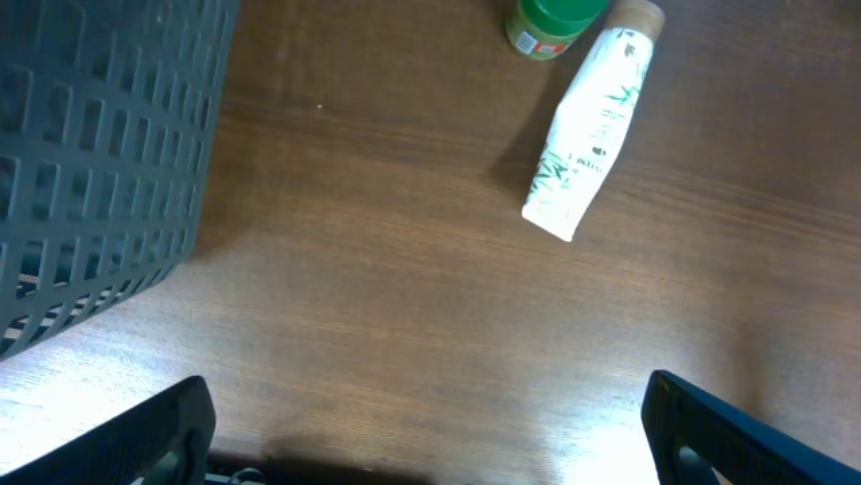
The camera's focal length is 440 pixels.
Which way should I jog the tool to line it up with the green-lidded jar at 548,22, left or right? Right.
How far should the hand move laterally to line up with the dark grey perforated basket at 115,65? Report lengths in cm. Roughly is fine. Left 17 cm.
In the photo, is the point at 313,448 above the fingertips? No.
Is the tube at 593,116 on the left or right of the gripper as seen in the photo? Right.
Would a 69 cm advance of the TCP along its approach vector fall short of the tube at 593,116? No.
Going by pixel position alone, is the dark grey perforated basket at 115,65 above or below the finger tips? Above.
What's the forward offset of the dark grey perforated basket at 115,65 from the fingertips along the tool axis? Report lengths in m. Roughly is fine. Around 0.18 m.
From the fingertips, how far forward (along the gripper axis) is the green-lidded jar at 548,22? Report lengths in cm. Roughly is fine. Around 32 cm.
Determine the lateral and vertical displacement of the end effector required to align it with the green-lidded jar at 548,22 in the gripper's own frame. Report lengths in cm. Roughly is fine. Right 9 cm, up 8 cm.
